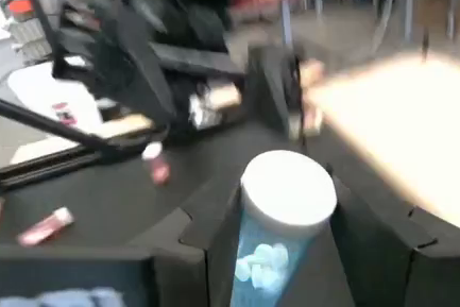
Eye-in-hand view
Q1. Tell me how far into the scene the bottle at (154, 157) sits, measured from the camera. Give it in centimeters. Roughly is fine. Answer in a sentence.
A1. Measured from the camera, the bottle at (154, 157) is 56 centimeters away.

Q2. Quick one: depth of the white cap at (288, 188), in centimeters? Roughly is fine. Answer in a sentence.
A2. The estimated depth of the white cap at (288, 188) from the camera is 9 centimeters.

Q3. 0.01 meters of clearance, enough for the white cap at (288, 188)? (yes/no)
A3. no

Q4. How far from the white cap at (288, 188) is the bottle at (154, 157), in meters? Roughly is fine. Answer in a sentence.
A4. The segment joining the bottle at (154, 157) and the white cap at (288, 188) has a length of 0.49 meters.

